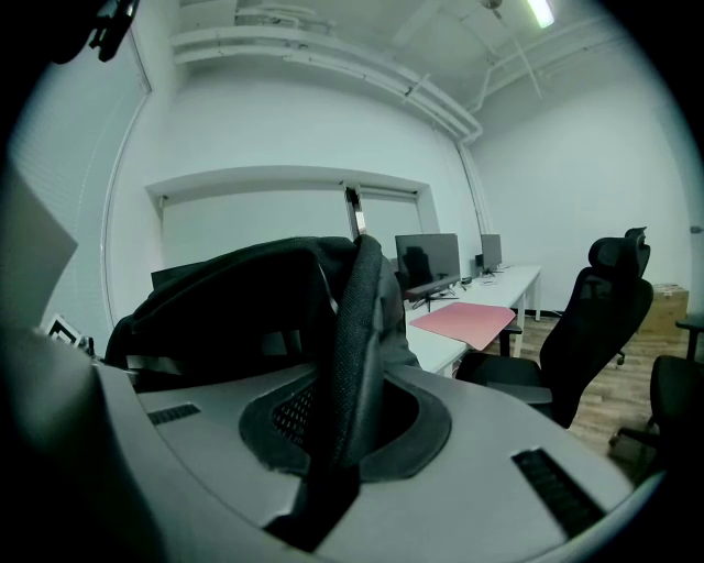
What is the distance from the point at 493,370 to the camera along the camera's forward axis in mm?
651

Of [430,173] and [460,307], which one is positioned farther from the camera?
[430,173]

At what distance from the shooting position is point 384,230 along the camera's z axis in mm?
1405

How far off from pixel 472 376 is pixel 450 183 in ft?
6.485

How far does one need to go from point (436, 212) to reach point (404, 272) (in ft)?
3.155

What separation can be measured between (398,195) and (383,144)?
486 mm

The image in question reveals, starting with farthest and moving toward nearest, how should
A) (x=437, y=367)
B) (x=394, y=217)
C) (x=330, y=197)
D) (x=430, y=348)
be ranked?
(x=394, y=217) → (x=330, y=197) → (x=430, y=348) → (x=437, y=367)

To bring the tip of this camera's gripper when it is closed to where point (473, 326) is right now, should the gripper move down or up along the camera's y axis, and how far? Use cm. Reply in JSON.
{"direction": "down", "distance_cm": 15.0}

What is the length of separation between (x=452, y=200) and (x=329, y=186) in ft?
4.608

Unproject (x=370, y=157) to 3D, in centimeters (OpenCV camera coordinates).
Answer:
(14.2, -96.2, 113.4)

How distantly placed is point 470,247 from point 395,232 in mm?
1065

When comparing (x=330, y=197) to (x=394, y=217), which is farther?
(x=394, y=217)

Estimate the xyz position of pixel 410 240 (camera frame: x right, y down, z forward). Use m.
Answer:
(0.339, -0.229, 0.918)

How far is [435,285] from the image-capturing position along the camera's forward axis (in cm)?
102.9

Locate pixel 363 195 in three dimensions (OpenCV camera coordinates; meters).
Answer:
(0.098, -0.723, 1.327)

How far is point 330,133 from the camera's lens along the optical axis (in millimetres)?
993

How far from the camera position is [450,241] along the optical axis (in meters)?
1.079

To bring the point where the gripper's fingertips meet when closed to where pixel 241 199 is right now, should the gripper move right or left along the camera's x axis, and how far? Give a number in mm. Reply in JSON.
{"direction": "left", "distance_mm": 697}

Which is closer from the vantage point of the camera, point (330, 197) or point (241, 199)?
point (241, 199)

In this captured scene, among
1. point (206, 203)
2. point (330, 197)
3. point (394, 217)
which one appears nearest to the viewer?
point (206, 203)

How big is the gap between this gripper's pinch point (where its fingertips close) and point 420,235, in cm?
99.8

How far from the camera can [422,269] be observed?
0.972m

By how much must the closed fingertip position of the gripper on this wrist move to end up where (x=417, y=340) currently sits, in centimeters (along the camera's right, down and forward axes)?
(27.4, 19.4, 52.5)

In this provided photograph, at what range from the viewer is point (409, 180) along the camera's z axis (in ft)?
4.326

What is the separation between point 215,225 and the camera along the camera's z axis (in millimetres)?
816

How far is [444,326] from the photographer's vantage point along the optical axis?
2.276 feet

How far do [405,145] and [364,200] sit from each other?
0.769m
